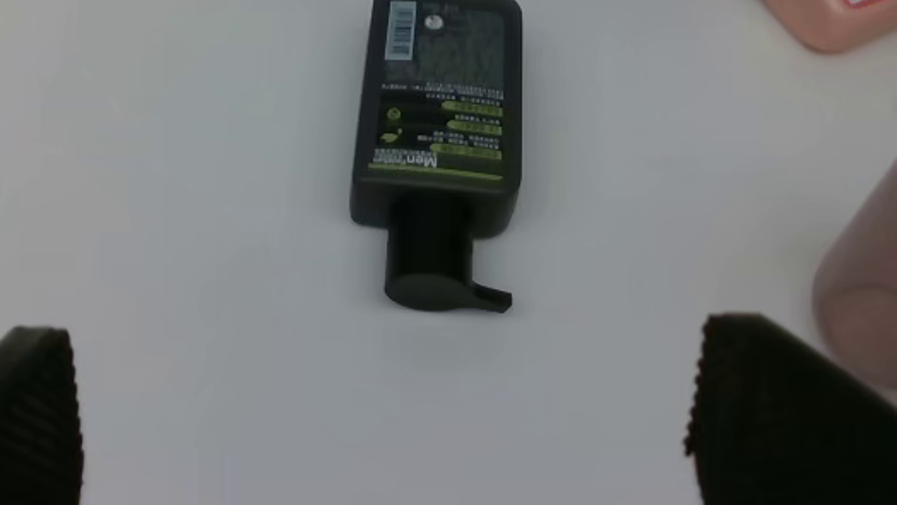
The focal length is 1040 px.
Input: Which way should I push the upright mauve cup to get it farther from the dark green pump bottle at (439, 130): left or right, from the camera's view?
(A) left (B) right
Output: (B)
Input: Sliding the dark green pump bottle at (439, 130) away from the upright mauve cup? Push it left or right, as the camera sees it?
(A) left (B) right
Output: (A)
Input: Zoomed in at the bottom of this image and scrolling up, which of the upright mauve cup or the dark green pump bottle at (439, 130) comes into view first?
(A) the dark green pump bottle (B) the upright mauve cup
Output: (B)
